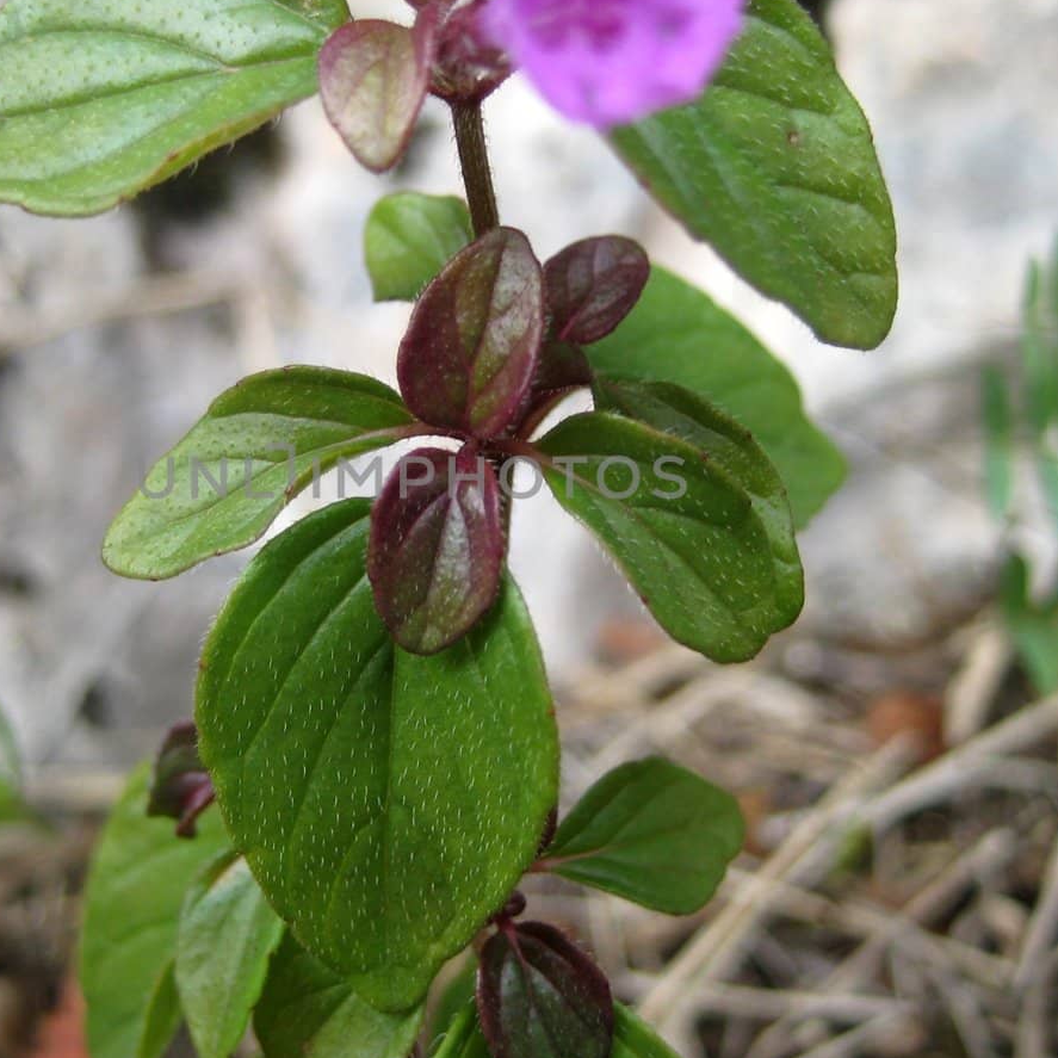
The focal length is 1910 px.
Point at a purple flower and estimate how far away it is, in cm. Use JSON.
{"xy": [618, 19], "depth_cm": 8.0}
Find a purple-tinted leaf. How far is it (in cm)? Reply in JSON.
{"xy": [475, 338], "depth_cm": 8.9}
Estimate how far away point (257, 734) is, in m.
0.090
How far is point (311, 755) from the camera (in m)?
0.091
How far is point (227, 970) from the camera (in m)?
0.103
